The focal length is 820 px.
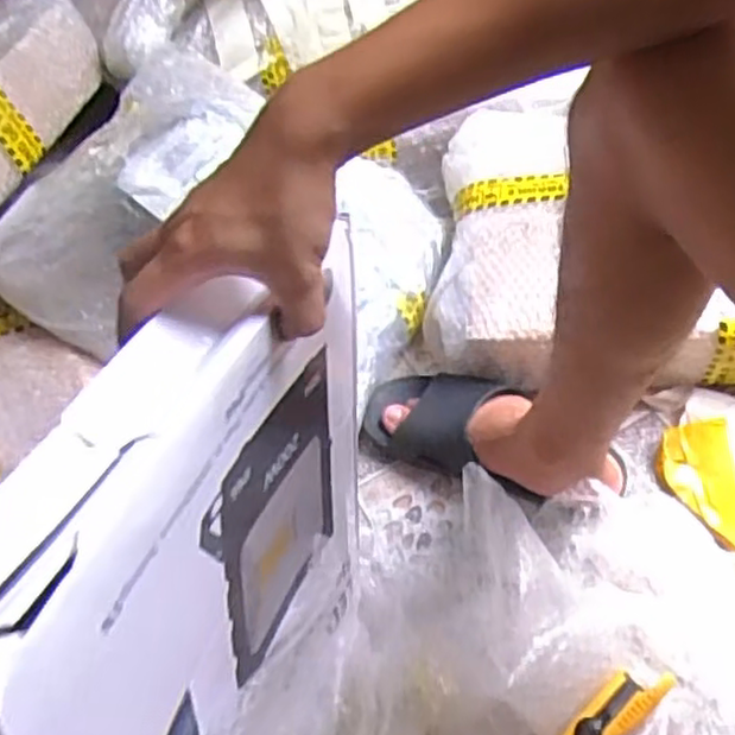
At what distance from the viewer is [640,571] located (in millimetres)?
704

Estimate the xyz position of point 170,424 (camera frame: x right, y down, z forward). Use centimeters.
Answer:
(-8.9, 2.5, 39.2)

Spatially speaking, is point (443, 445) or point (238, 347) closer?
point (238, 347)

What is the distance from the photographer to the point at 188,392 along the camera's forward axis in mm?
408

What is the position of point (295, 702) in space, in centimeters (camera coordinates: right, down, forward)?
(-4.9, 23.6, 61.0)

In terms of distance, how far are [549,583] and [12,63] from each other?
746 mm

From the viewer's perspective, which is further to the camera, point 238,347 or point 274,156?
point 238,347

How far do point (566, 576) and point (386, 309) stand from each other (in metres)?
0.320

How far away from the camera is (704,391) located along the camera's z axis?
0.779 m

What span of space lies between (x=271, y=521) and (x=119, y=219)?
1.363ft

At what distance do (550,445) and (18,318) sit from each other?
0.554 meters

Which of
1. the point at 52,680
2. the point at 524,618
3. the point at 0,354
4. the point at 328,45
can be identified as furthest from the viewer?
the point at 328,45

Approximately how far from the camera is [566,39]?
13.90 inches

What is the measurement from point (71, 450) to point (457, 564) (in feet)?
1.465

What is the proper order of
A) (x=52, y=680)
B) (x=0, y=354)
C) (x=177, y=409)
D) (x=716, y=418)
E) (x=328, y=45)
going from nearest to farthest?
(x=52, y=680)
(x=177, y=409)
(x=716, y=418)
(x=0, y=354)
(x=328, y=45)

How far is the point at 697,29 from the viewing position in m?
0.353

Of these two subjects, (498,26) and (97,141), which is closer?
(498,26)

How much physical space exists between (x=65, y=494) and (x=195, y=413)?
69mm

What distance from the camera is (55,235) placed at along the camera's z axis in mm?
821

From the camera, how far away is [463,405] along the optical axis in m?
0.794

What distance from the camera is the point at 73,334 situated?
83.1 cm

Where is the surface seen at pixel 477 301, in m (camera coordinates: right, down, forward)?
(0.107, -0.064, 0.776)

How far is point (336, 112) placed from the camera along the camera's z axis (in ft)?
1.223
